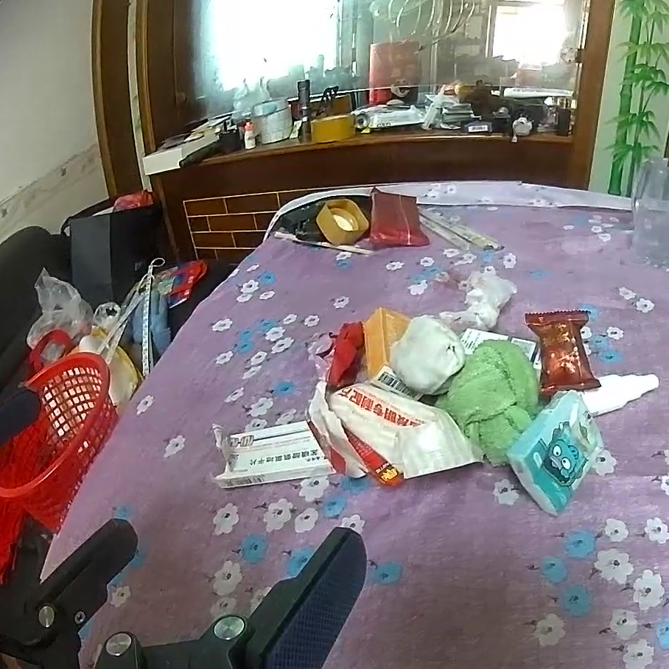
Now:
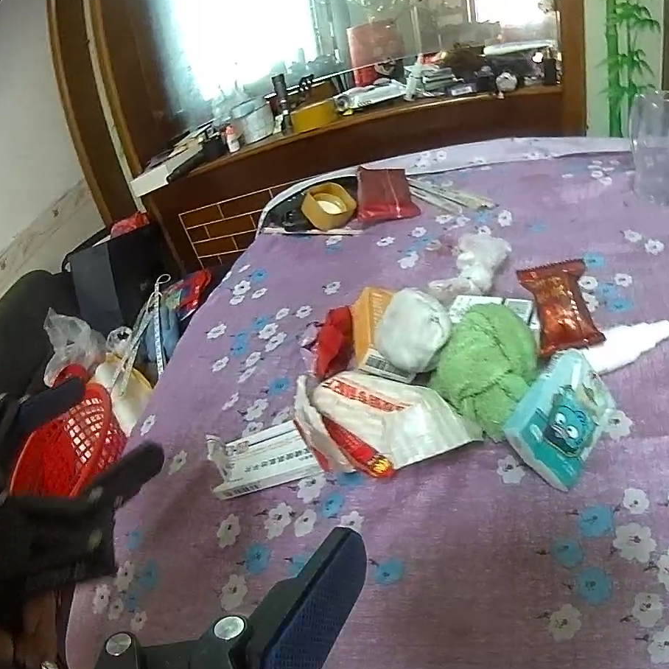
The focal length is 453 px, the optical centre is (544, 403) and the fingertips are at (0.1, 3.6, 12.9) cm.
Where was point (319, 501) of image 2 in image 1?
[322, 501]
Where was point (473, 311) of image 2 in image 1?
[486, 345]
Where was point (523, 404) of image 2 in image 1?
[527, 434]
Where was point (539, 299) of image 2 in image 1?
[545, 342]
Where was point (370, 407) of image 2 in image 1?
[384, 419]
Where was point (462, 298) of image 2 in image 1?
[471, 331]
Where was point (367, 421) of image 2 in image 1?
[379, 432]
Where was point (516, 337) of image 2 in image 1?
[524, 373]
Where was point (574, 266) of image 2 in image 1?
[578, 316]
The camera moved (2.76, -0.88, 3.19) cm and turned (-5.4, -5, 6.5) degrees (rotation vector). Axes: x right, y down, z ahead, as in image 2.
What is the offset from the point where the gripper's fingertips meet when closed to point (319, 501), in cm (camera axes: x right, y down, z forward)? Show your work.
Match in image 1: (322, 501)
Lens distortion: large, but it mostly cancels out here
Corrected for the turn = (322, 501) rotated by (5.4, 5, -6.5) degrees = (382, 475)
Parallax in x = 382 - 319 = 63 px
Pixels from centre = 382 - 544 = -162 px
Depth = (focal length * move right - pixels from centre * move ahead) / parallax = (453 * 2.76 - (-162) * 3.19) / 63 = (1250.28 - (-516.78)) / 63 = 1767.06 / 63 = 28.0 cm
Right of the camera ~ -15.4 cm
Down from the camera ~ 6.8 cm
From the fingertips = (right, down, depth) - fingertips = (-15.4, 6.8, 28.0) - (0.1, 3.6, 12.9) = (-15.5, 3.2, 15.1) cm
Would the fingertips close on that exact spot? no
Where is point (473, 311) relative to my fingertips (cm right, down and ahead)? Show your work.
Match in image 1: (486, 345)
Lens distortion: small
Corrected for the turn = (486, 345) rotated by (5.4, 5, -6.5) degrees = (517, 306)
Parallax in x = 517 - 473 = 44 px
Pixels from centre = 517 - 544 = -27 px
Depth = (focal length * move right - pixels from centre * move ahead) / parallax = (453 * 2.76 - (-27) * 3.19) / 44 = (1250.28 - (-86.13)) / 44 = 1336.41 / 44 = 30.4 cm
Right of the camera ~ -4.9 cm
Down from the camera ~ -6.4 cm
From the fingertips = (right, down, depth) - fingertips = (-4.9, -6.4, 30.4) - (0.1, 3.6, 12.9) = (-5.0, -10.0, 17.5) cm
Would the fingertips close on that exact spot? no
